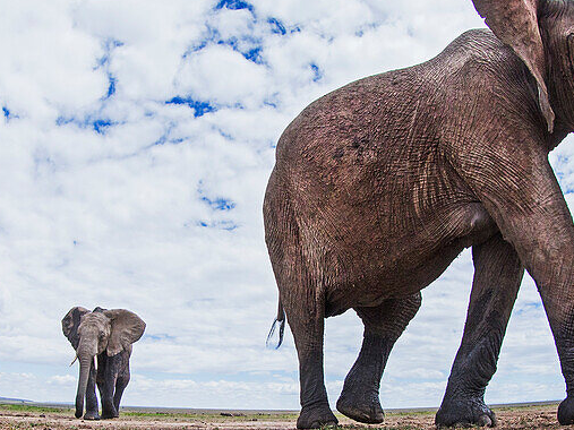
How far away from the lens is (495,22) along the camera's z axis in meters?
8.00

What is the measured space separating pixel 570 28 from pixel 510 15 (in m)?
0.70

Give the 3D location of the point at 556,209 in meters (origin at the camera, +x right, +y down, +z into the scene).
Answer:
(2.78, -0.05, 7.32)

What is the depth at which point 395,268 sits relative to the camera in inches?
366

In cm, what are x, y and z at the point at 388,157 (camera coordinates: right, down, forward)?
(129, -73, 888)

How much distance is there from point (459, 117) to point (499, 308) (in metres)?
2.41

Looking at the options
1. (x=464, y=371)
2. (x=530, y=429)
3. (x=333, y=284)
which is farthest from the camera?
(x=333, y=284)

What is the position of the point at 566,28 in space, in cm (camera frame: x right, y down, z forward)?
(314, -209, 794)

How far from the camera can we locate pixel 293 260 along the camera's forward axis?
34.4ft

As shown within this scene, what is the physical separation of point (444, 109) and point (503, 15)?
1.21 m

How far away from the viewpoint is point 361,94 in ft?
31.6

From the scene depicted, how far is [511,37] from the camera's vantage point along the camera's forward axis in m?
7.82

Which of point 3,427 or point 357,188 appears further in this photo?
point 3,427

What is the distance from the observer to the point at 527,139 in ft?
25.4

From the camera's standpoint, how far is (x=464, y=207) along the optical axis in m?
8.31

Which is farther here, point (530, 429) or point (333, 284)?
point (333, 284)

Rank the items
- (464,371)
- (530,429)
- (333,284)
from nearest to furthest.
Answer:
(530,429) → (464,371) → (333,284)

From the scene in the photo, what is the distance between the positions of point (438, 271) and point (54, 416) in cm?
1805

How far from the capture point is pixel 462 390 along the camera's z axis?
8.27 m

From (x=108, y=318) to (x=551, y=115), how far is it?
889 inches

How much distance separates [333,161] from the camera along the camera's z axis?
9.53 meters

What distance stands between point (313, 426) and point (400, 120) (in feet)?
14.2

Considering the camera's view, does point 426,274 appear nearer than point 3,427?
Yes
